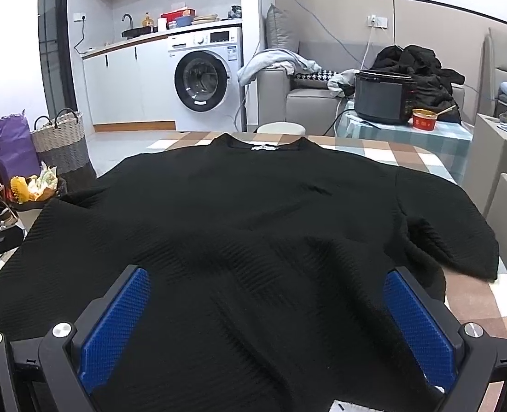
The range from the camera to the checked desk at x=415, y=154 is 58 cm.
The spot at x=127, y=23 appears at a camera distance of 304 cm.
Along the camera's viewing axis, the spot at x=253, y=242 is 33 cm out.
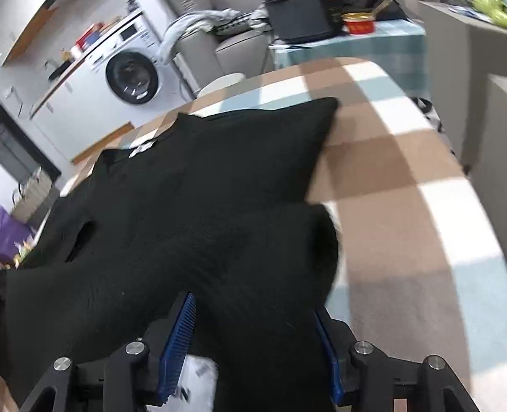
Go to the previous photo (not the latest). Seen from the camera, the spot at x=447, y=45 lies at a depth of 224 cm.
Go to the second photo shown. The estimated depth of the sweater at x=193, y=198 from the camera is 23 cm.
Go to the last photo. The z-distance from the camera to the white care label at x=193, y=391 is 11 cm.
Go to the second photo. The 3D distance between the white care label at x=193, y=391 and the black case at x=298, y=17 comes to 110 cm.
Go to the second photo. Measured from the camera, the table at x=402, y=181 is 17 cm away.
